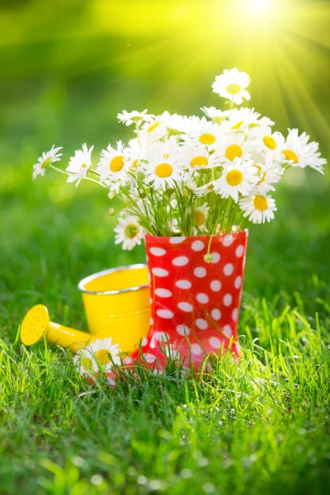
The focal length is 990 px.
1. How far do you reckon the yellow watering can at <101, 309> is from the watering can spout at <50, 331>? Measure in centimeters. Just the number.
6.8
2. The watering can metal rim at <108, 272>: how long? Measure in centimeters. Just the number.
9.0
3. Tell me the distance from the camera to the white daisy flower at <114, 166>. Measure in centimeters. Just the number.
109.2
